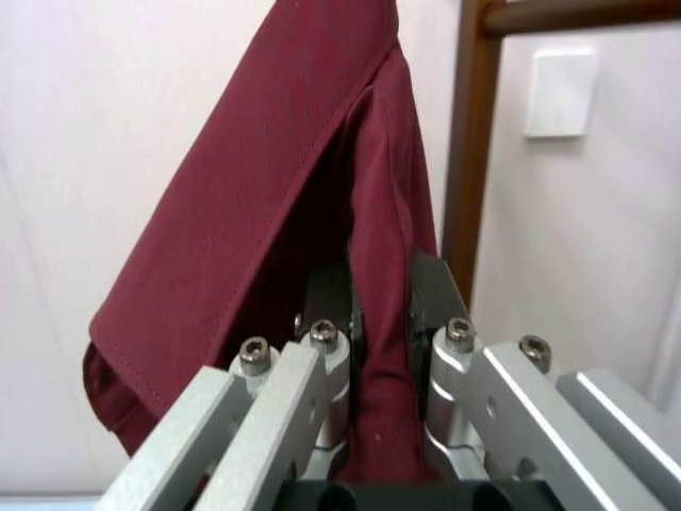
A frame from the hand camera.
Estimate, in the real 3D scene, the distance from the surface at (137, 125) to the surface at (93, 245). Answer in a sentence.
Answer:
Going straight from the surface at (137, 125) to the surface at (93, 245) covers 166 millimetres.
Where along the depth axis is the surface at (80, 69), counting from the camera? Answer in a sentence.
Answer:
The surface at (80, 69) appears at a camera distance of 477 millimetres.
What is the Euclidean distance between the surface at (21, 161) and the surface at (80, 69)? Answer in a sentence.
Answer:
The actual distance between the surface at (21, 161) and the surface at (80, 69) is close to 147 millimetres.
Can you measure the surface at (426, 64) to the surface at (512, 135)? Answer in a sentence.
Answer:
The distance separating the surface at (426, 64) and the surface at (512, 135) is roughly 157 millimetres.
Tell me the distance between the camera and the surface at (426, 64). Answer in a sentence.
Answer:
The surface at (426, 64) sits 472 millimetres from the camera.
